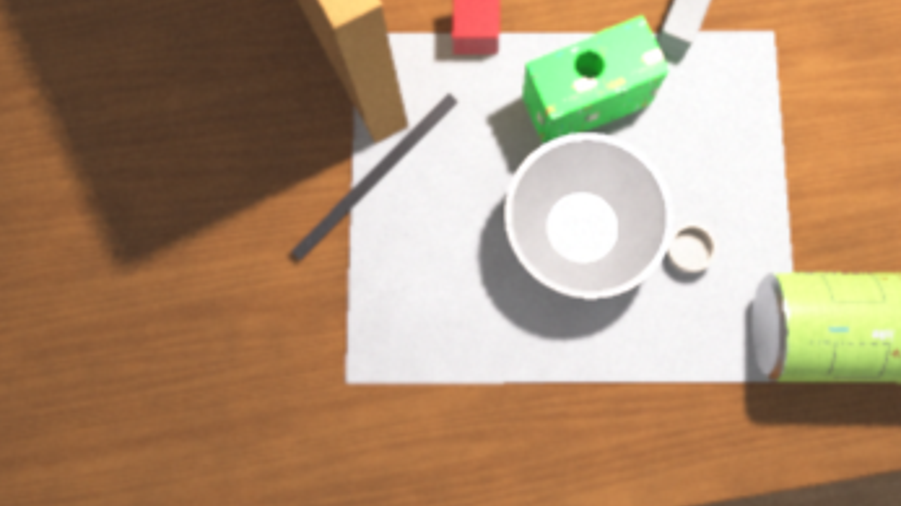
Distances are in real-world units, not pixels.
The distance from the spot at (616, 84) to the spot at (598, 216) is 11 cm.
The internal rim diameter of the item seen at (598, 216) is 11 cm.
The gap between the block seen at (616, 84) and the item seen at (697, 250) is 10 cm.
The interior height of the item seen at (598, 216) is 5 cm.
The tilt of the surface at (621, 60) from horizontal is 0°.
